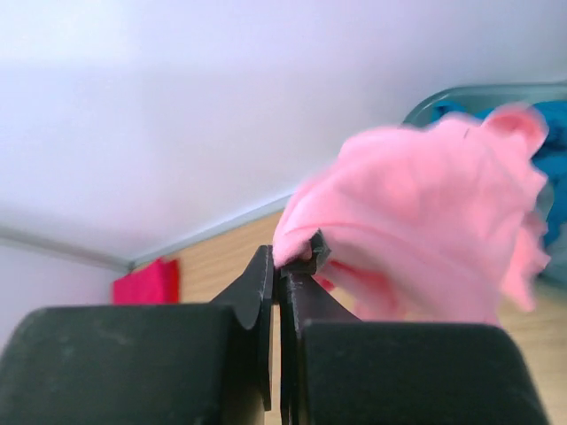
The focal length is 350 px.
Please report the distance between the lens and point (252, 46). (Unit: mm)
422 millimeters
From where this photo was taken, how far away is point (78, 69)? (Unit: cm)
43.5 centimeters
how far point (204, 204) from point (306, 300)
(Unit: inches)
27.4 inches
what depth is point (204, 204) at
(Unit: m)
0.758 meters
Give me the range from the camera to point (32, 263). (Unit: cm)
84.6 centimeters
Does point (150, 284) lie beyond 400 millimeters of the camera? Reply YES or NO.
YES
